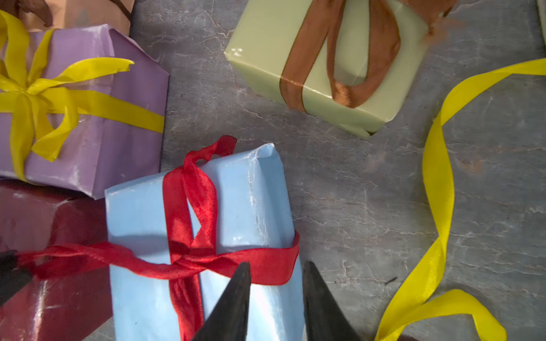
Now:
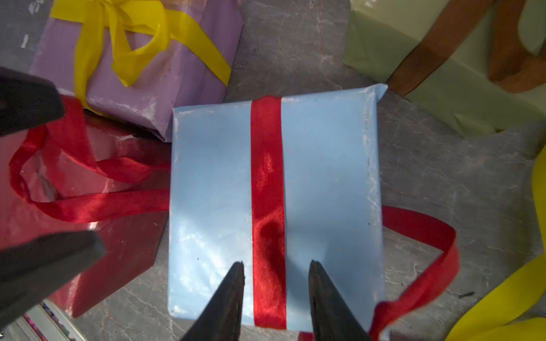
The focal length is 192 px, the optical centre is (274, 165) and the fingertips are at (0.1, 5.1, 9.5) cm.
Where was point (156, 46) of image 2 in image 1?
[65, 127]
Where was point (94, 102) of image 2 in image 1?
[32, 178]
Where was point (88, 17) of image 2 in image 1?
[16, 107]
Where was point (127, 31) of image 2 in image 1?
[50, 114]
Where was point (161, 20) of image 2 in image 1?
[67, 104]
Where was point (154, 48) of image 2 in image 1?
[64, 128]
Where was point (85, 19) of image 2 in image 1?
[14, 109]
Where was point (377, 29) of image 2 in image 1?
[251, 71]
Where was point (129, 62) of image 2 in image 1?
[47, 143]
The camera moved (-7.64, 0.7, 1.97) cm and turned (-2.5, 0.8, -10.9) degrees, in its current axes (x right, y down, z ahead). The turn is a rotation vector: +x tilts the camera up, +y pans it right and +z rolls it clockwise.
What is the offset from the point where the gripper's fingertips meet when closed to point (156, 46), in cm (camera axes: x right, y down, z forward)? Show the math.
In image 1: (65, 127)
Lens distortion: small
Corrected for the turn = (65, 127) rotated by (2.5, -0.8, 10.9) degrees = (68, 77)
Shift in x = 68 - 156 = -88 px
Pixels from centre = 68 - 274 = -206 px
Depth = (focal length × move right - pixels from centre × move ahead) / shift = (192 × (-7.64) - (-206) × 1.97) / (-88) = (-1466.88 - (-405.82)) / (-88) = -1061.06 / (-88) = 12.1 cm
Right of the camera ≈ -7.5 cm
Down from the camera ≈ -7.1 cm
From the fingertips = (right, down, depth) - fingertips = (-7.5, -7.1, 12.1) - (0.1, 5.1, 9.5) = (-7.6, -12.2, 2.6) cm
Between the fingers? no
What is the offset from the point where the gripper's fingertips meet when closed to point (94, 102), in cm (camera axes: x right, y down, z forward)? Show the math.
In image 1: (32, 178)
Lens distortion: small
Corrected for the turn = (32, 178) rotated by (2.5, -0.8, 10.9) degrees = (27, 123)
Shift in x = 27 - 94 = -67 px
Pixels from centre = 27 - 274 = -247 px
Depth = (focal length × move right - pixels from centre × move ahead) / shift = (192 × (-7.64) - (-247) × 1.97) / (-67) = (-1466.88 - (-486.59)) / (-67) = -980.29 / (-67) = 14.6 cm
Right of the camera ≈ -13.7 cm
Down from the camera ≈ -4.5 cm
From the fingertips = (right, down, depth) - fingertips = (-13.7, -4.5, 14.6) - (0.1, 5.1, 9.5) = (-13.8, -9.6, 5.1) cm
Between the fingers? no
